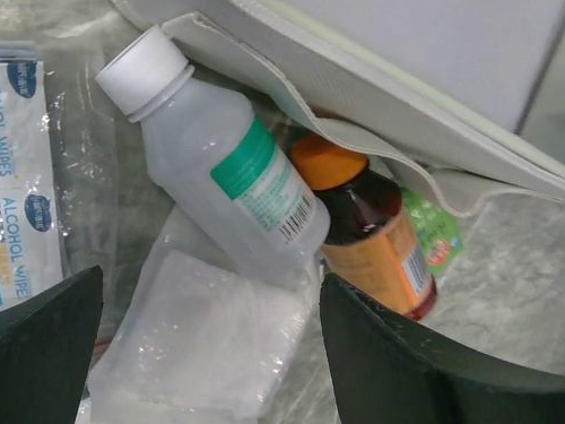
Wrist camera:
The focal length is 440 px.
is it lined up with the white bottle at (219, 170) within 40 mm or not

Yes.

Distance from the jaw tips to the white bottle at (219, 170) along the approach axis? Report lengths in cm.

Around 3 cm.

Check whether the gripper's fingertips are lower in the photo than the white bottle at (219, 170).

Yes.

